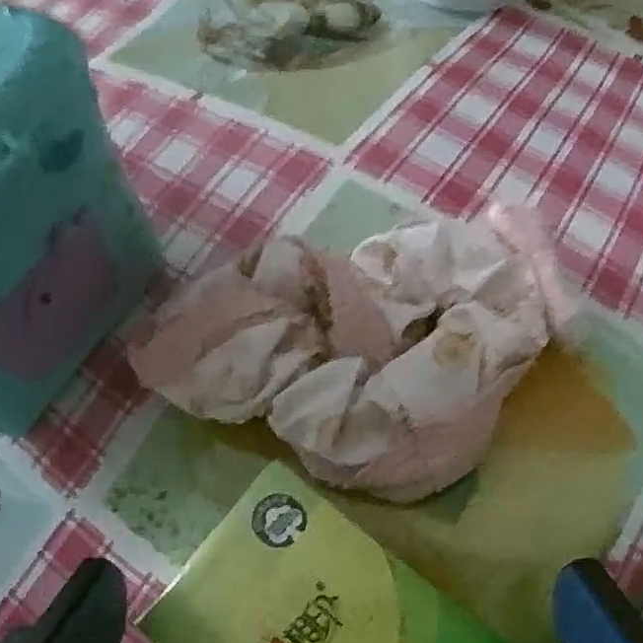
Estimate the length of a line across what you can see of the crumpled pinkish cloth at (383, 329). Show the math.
True span ≈ 6.4 cm
Endpoints: (256, 251), (501, 401)
Span in pixels = √((501 − 256)² + (401 − 251)²) = 287 px
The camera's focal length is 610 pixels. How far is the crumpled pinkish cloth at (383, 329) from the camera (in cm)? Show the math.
Depth = focal length × true span ÷ span in pixels = 610 × 6.4 ÷ 287 = 13.6 cm
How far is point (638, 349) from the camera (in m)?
0.149
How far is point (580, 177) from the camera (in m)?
0.171
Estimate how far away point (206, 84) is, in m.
0.191
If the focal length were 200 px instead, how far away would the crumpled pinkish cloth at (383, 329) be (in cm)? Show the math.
Depth = focal length × true span ÷ span in pixels = 200 × 6.4 ÷ 287 = 4.5 cm
